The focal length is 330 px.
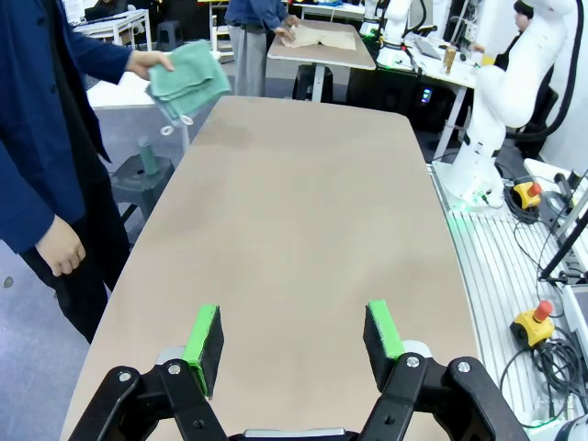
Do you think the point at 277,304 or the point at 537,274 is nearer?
the point at 277,304

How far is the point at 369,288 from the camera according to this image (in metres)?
0.533

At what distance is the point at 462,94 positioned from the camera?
184.7 centimetres

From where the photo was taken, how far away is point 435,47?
2096 millimetres

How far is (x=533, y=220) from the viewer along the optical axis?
2.921ft

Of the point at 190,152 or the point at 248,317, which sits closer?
the point at 248,317

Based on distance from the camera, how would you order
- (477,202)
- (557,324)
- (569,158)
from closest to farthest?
(557,324) < (477,202) < (569,158)

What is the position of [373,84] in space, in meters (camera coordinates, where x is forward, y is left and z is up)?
(1.853, -0.490, 0.858)

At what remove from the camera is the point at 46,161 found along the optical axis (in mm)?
465

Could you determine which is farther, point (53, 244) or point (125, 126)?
point (125, 126)

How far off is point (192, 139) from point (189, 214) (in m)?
1.998

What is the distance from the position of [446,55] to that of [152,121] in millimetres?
2326

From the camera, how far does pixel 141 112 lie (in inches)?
107.16

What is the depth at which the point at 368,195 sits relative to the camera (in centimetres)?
69.6

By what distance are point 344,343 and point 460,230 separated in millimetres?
572

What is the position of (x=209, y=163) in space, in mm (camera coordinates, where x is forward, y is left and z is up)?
(737, 190, 144)

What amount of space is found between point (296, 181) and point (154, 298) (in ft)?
1.247

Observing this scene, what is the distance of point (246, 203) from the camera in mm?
653

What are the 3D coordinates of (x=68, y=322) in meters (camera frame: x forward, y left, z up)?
(1.312, 1.081, -0.462)

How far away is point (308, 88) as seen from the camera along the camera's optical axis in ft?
7.371

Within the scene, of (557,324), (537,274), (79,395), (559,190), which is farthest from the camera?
(559,190)

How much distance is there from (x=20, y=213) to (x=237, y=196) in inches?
16.29

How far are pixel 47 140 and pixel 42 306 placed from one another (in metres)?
1.355
